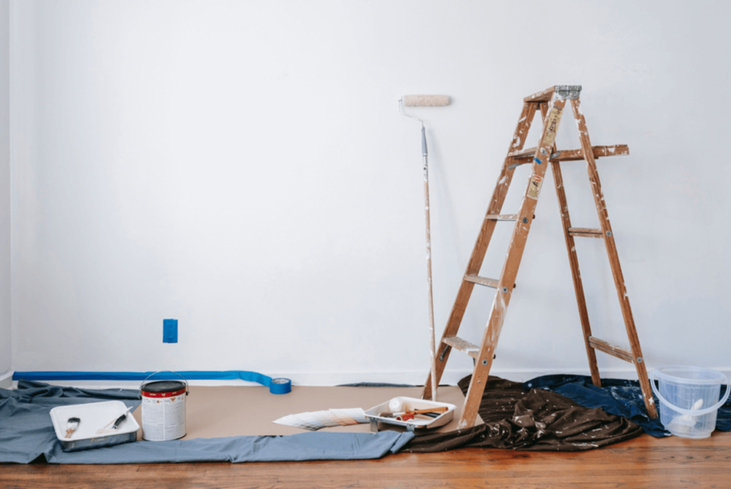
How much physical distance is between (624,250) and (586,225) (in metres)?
0.25

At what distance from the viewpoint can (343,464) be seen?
5.95 ft

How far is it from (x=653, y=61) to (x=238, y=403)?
2.72m

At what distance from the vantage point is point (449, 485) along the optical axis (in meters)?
1.65

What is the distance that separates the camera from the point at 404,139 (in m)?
2.69

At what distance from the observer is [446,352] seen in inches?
98.5

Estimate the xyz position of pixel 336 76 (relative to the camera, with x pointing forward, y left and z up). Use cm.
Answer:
(268, 15, 87)

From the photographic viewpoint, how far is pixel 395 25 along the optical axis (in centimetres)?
267

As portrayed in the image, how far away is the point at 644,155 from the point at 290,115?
1.86 meters

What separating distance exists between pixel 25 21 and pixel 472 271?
2593mm

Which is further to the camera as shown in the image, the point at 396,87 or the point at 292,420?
the point at 396,87

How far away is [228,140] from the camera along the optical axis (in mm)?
2693

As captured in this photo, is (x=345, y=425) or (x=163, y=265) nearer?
(x=345, y=425)

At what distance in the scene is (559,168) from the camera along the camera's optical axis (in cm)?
249

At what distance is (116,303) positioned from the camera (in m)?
2.71

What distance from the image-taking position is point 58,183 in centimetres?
268

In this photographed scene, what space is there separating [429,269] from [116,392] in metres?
1.65

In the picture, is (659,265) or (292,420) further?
(659,265)

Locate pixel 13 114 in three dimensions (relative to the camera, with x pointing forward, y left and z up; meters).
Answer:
(2.67, 1.81, 0.67)

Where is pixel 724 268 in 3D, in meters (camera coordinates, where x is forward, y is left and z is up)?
(2.75, -1.90, -0.13)

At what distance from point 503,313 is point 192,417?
1.40 metres
